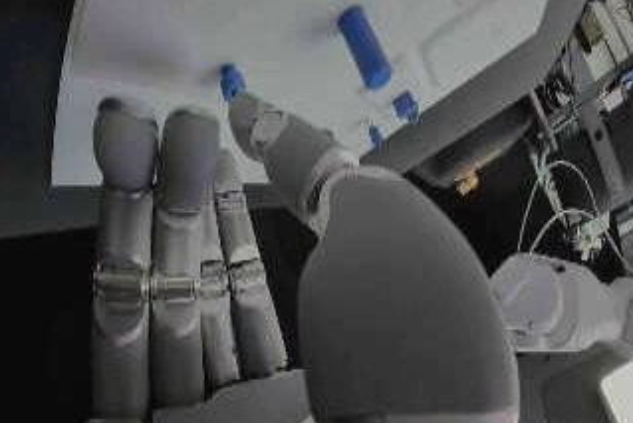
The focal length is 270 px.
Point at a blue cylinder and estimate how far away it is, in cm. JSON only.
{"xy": [366, 50], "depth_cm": 12.3}
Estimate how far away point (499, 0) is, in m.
0.156
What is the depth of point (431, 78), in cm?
25.3
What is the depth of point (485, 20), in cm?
17.8
